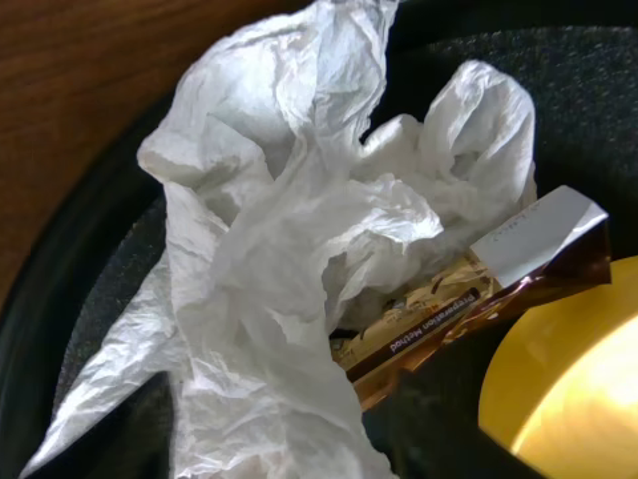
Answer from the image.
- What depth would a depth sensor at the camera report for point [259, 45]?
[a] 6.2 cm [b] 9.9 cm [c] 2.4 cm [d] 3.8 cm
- b
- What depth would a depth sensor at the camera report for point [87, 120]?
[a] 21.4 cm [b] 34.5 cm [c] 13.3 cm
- c
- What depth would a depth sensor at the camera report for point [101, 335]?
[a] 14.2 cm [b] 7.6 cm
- a
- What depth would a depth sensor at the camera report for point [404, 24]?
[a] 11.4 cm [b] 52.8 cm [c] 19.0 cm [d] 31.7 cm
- a
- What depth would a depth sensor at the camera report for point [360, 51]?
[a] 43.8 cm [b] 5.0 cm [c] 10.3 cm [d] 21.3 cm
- c
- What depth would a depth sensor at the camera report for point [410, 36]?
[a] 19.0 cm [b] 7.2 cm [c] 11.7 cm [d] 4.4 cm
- c
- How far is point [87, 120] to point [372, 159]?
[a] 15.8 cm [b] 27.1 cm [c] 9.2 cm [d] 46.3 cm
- c
